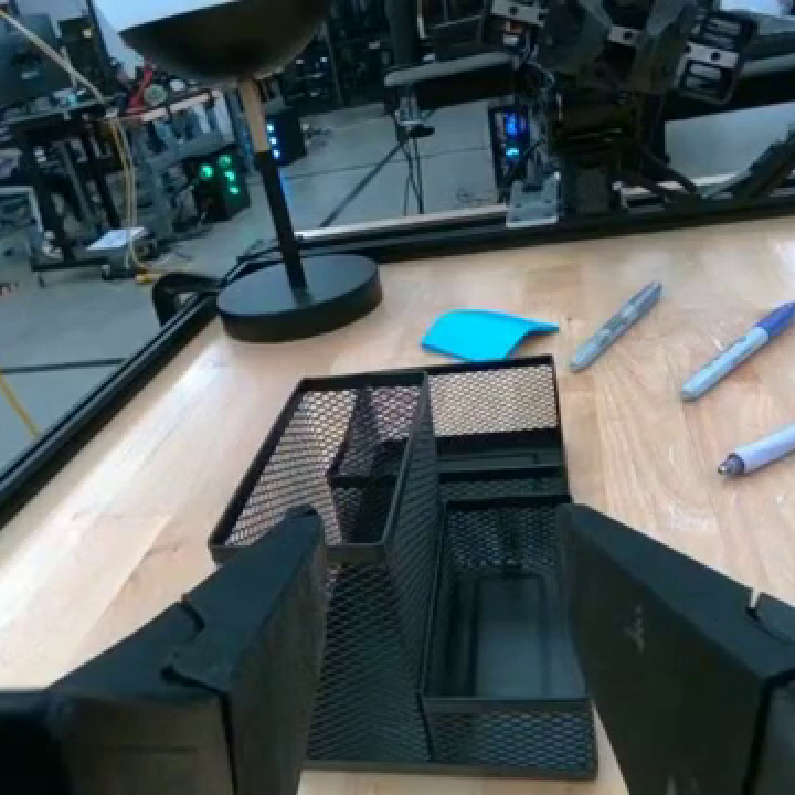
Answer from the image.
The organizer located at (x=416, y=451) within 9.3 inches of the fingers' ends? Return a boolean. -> True
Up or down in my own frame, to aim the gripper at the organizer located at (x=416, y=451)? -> Down
